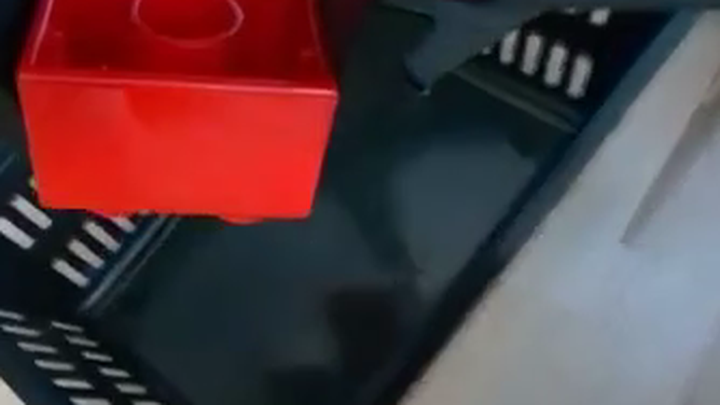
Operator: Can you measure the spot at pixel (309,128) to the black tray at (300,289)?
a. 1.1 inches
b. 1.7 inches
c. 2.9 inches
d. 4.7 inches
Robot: d. 4.7 inches
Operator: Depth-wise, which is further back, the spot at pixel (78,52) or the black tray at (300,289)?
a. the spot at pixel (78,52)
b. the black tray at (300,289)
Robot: b. the black tray at (300,289)
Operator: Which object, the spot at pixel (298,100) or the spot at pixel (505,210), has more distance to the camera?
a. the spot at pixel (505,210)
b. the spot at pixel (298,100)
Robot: a. the spot at pixel (505,210)
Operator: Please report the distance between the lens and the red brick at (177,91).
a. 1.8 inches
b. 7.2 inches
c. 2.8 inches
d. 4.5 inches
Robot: c. 2.8 inches
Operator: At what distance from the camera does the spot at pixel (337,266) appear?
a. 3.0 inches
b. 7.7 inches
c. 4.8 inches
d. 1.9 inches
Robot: b. 7.7 inches
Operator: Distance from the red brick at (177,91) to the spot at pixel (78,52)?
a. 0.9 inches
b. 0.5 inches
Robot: b. 0.5 inches
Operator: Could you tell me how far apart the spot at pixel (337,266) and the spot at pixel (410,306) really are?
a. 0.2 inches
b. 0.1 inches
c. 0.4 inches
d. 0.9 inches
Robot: d. 0.9 inches
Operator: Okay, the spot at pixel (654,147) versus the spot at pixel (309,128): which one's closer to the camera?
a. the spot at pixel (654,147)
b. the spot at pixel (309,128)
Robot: b. the spot at pixel (309,128)
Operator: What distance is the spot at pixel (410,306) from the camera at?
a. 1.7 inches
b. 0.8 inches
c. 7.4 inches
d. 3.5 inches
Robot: c. 7.4 inches
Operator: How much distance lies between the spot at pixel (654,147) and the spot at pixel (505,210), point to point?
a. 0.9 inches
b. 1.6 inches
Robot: b. 1.6 inches
